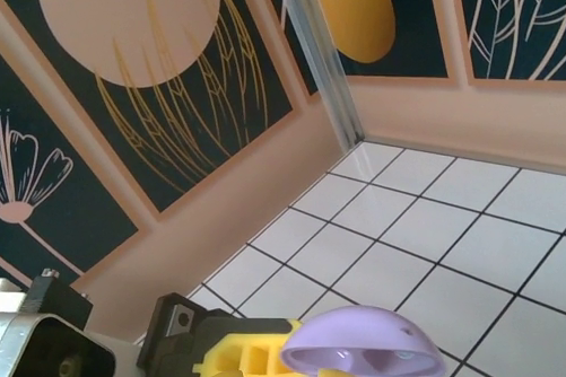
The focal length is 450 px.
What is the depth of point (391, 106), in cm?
78.4
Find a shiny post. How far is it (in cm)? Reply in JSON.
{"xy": [316, 47], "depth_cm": 78.8}
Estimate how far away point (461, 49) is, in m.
0.608
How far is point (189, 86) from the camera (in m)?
0.697
